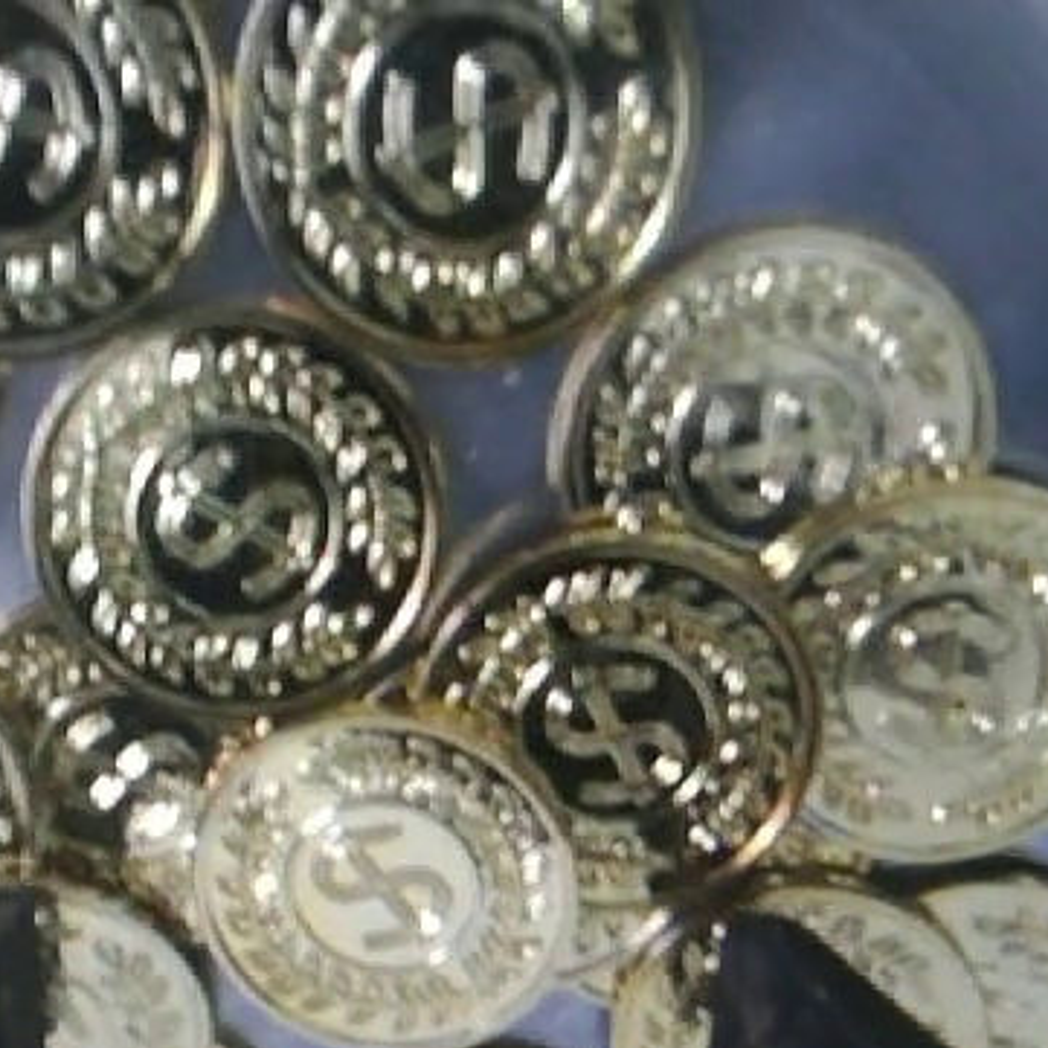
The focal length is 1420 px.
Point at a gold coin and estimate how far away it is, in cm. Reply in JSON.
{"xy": [799, 370], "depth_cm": 11.3}
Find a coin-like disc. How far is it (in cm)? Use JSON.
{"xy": [973, 616], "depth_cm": 11.9}
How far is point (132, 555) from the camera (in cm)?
11.9
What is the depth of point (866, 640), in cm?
12.0
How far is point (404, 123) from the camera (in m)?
0.11
